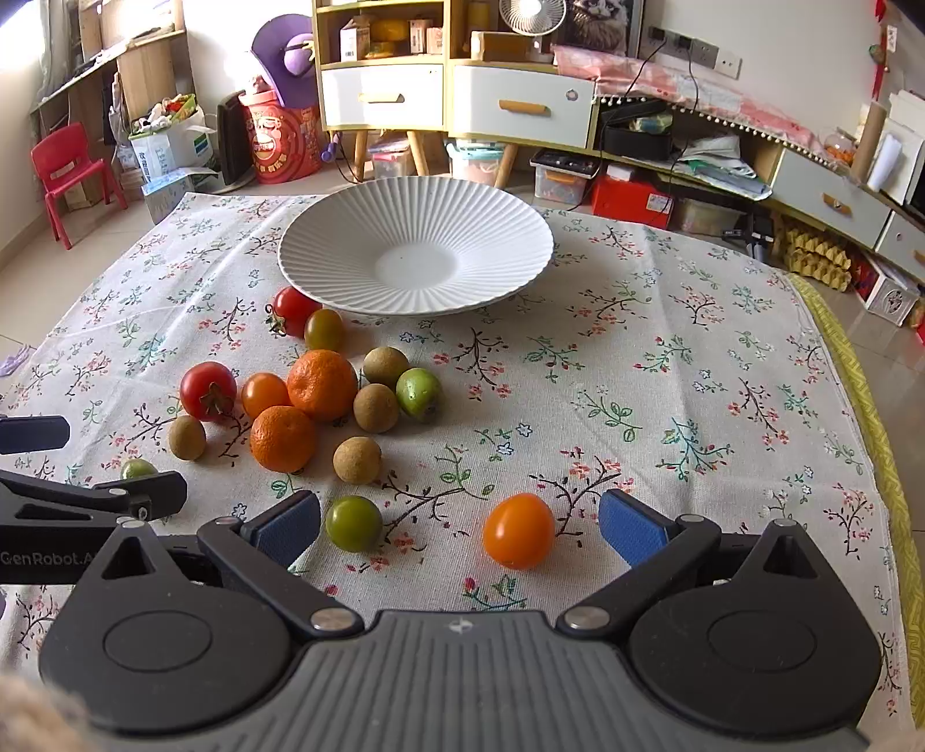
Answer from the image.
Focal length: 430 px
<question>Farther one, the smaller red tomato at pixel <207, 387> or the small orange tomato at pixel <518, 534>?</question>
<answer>smaller red tomato</answer>
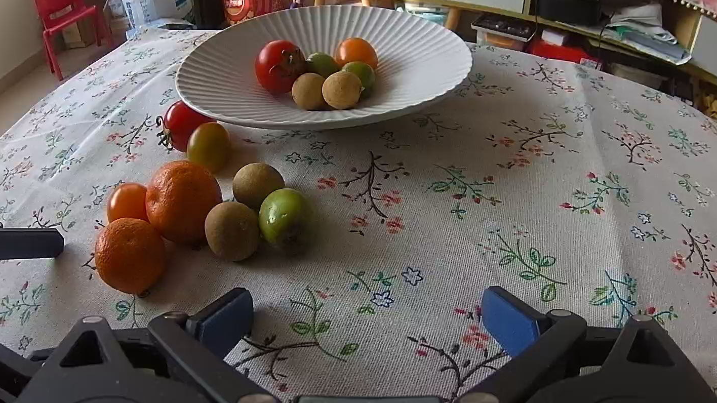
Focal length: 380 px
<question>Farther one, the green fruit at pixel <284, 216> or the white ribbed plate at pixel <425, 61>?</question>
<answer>white ribbed plate</answer>
